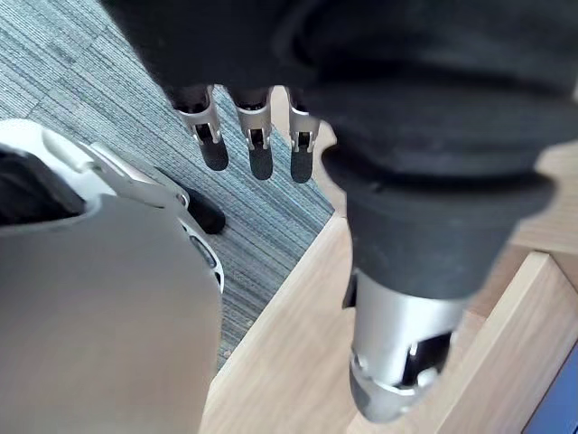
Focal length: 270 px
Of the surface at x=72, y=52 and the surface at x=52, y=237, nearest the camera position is the surface at x=52, y=237.
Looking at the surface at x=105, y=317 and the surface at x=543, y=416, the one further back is the surface at x=543, y=416.
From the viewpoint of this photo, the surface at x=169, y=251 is 15 centimetres away.
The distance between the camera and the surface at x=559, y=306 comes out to 28 centimetres.
